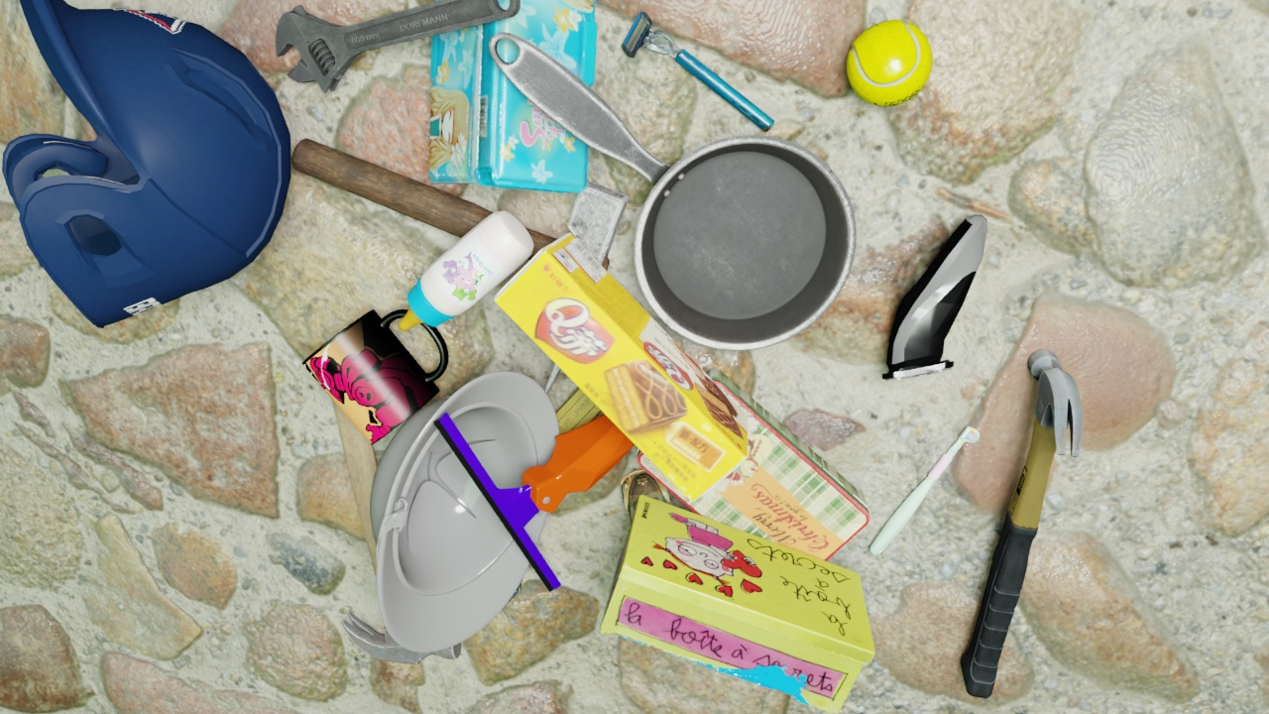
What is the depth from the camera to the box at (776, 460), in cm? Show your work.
Opposite edges: (714, 382), (869, 515)
Actual size across the line of sight: about 19.2 cm
Size in the image = sqrt((869 - 714)^2 + (515 - 382)^2) = 204 px
Focal length: about 910 px
Distance from the camera = focal length * actual size / size in the image = 910 * 19.2 / 204 = 85.6 cm
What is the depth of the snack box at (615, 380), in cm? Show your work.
Opposite edges: (529, 260), (732, 470)
Actual size across the line of sight: about 24.3 cm
Size in the image = sqrt((732 - 529)^2 + (470 - 260)^2) = 292 px
Distance from the camera = focal length * actual size / size in the image = 910 * 24.3 / 292 = 75.7 cm
